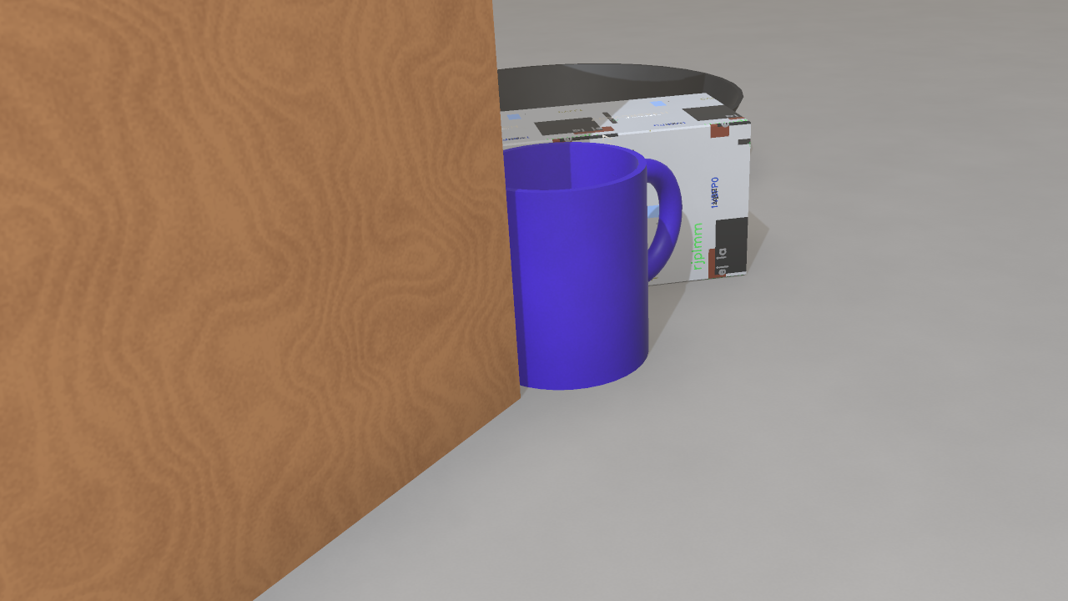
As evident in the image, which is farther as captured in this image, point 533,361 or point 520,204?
point 533,361

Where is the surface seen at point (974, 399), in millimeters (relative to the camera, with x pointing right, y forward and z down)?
(157, 348, 35)

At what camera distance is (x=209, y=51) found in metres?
0.227

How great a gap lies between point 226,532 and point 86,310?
77mm

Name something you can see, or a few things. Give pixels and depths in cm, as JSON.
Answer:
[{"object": "mug", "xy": [584, 259], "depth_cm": 35.1}]

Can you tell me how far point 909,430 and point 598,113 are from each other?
208 mm

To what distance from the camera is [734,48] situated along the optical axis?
1.010 meters

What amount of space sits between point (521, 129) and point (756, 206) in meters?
0.173

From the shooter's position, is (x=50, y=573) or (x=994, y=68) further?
(x=994, y=68)

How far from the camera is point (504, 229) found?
0.338 meters

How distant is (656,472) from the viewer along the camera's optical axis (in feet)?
1.042

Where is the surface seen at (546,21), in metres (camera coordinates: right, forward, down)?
(0.016, 1.271, -0.362)

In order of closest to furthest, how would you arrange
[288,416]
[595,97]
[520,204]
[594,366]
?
[288,416], [520,204], [594,366], [595,97]

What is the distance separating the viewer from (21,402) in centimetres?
20.5

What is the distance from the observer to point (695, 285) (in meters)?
0.455

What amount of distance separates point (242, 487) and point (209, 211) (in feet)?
0.247

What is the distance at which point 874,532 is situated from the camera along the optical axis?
0.930 feet

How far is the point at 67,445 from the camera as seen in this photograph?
21.6 cm
